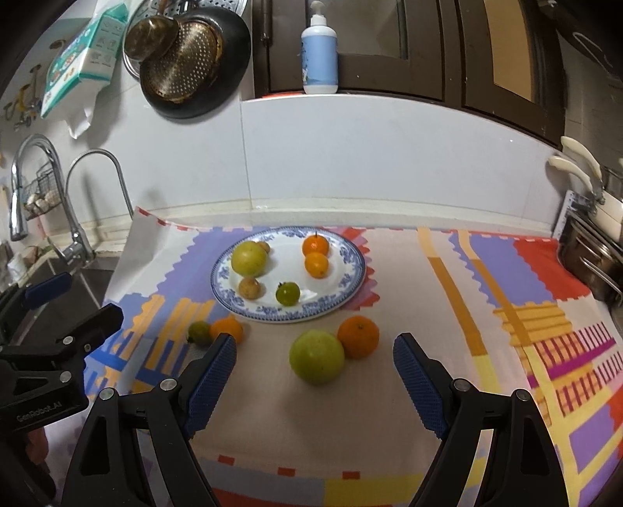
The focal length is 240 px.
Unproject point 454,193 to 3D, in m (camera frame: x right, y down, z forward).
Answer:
(0.262, -0.141, 0.381)

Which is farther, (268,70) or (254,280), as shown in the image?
(268,70)

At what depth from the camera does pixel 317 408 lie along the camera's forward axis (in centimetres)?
18.4

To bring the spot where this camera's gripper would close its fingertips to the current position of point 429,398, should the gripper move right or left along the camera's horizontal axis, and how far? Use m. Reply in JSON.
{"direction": "right", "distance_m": 0.039}

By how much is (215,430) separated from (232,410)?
0.026m

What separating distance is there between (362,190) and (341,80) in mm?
219

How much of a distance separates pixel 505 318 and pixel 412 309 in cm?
14.2

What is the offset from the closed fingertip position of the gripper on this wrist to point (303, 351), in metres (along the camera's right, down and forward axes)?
(-0.011, 0.032, 0.062)

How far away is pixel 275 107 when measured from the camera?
322mm

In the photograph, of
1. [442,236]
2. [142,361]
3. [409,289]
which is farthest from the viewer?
[442,236]

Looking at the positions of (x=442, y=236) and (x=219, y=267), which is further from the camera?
(x=442, y=236)

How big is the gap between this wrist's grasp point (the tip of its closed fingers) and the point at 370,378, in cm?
11.4

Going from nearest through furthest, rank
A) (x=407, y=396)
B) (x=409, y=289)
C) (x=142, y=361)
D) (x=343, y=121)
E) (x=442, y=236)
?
(x=407, y=396) → (x=142, y=361) → (x=409, y=289) → (x=343, y=121) → (x=442, y=236)

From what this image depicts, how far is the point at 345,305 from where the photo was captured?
0.287 m

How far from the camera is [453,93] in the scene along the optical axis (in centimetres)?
31.6

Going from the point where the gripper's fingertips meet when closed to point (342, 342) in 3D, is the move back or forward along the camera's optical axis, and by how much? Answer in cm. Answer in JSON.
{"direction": "forward", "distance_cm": 8.7}

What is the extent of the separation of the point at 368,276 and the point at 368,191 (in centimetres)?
16.5

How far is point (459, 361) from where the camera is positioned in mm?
208

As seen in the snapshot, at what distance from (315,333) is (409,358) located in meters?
0.120

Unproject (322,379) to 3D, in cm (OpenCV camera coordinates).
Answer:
(0.7, 9.3, 18.7)

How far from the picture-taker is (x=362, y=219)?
416 mm

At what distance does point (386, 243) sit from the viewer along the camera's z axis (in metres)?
0.394

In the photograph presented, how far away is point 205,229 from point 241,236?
92 millimetres

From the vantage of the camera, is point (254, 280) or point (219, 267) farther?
point (219, 267)

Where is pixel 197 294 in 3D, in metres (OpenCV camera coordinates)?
(-0.164, 0.036, 0.307)

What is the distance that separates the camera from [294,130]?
1.132 feet

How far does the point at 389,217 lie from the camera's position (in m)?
0.409
